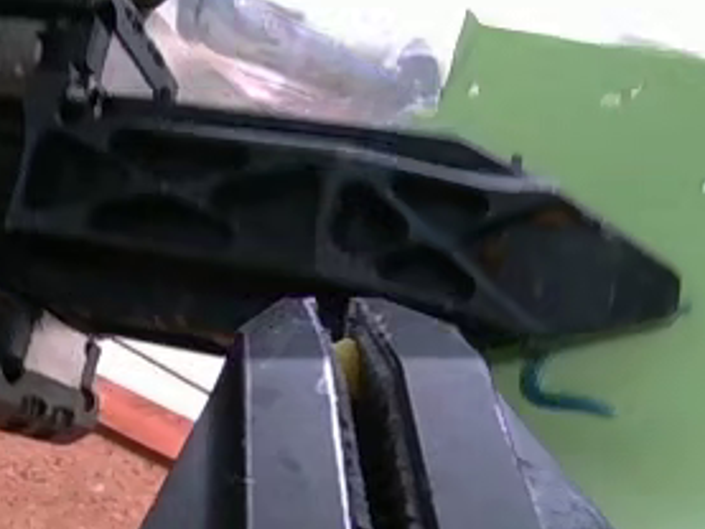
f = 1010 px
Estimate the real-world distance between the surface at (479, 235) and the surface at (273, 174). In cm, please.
Somewhere around 2.6 cm.
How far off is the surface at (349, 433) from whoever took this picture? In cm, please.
The depth is 7.4 cm.
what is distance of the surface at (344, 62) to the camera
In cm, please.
Around 40.0 cm.
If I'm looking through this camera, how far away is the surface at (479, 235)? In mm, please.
It's about 126 mm away.
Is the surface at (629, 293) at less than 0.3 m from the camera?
Yes.
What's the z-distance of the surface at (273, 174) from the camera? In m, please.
Depth: 0.121 m.
